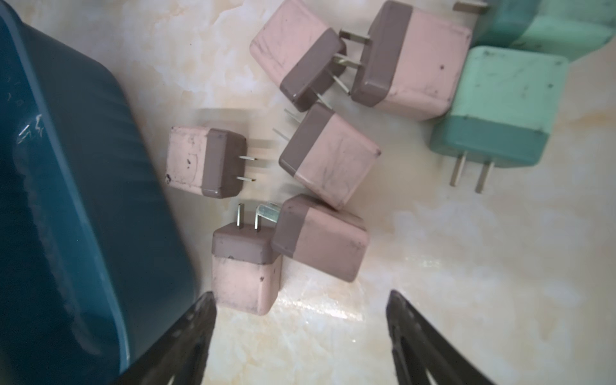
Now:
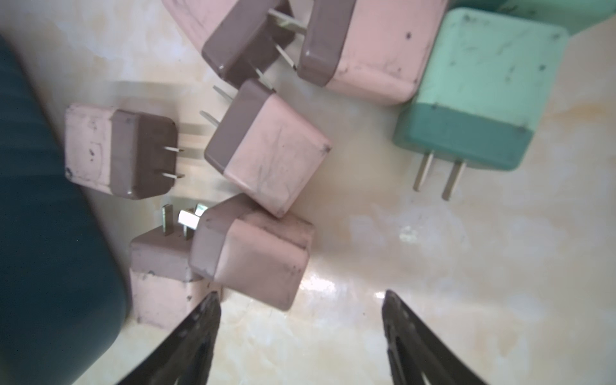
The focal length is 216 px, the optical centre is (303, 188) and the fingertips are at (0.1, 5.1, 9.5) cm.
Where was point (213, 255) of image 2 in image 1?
[293, 235]
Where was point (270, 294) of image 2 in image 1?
[338, 267]
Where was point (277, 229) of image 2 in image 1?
[341, 217]
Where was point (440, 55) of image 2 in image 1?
[468, 80]
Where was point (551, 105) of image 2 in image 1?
[564, 115]
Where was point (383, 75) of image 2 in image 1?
[424, 96]
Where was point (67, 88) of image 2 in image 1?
[159, 115]
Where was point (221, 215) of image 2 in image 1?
[298, 204]
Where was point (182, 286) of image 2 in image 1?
[256, 269]
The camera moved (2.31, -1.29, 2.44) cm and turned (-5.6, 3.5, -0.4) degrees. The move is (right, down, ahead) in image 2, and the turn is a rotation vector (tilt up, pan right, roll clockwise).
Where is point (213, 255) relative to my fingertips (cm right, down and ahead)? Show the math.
Match in image 1: (293, 235)
Lens distortion: small
Without the rotation = (293, 235) rotated by (5.6, -3.5, 0.4) degrees = (280, 213)
Parallax in x = 280 − 213 = 67 px
Pixels from centre = 280 − 303 = -23 px
Depth = (focal length × move right − pixels from centre × move ahead) / parallax = (216 × 2.31 − (-23) × 2.44) / 67 = (498.96 − (-56.12)) / 67 = 555.08 / 67 = 8.3 cm
Right of the camera ≈ -3.4 cm
Down from the camera ≈ 2.4 cm
Offset = (right, down, depth) − fingertips = (-3.4, 2.4, 8.3) − (0.1, 5.1, 9.5) = (-3.5, -2.7, -1.2) cm
Is that point where the fingertips would close? no
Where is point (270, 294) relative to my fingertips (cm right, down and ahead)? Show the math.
Match in image 1: (338, 267)
Lens distortion: small
Without the rotation = (338, 267) rotated by (5.6, -3.5, 0.4) degrees = (323, 243)
Parallax in x = 323 − 270 = 53 px
Pixels from centre = 323 − 303 = 20 px
Depth = (focal length × move right − pixels from centre × move ahead) / parallax = (216 × 2.31 − 20 × 2.44) / 53 = (498.96 − 48.8) / 53 = 450.16 / 53 = 8.5 cm
Right of the camera ≈ -1.3 cm
Down from the camera ≈ 3.9 cm
Offset = (right, down, depth) − fingertips = (-1.3, 3.9, 8.5) − (0.1, 5.1, 9.5) = (-1.4, -1.2, -1.0) cm
Is that point where the fingertips would close? maybe
